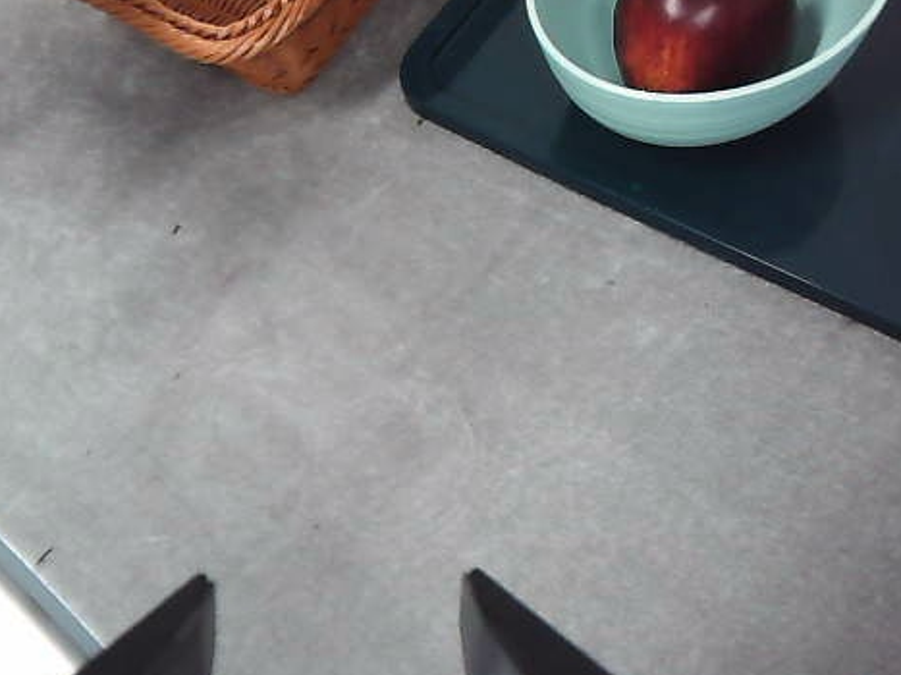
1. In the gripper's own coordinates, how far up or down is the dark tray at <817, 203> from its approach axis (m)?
Up by 0.022 meters
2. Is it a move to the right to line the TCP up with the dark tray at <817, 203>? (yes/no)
Yes
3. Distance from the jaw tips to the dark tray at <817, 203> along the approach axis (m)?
Approximately 0.212 meters
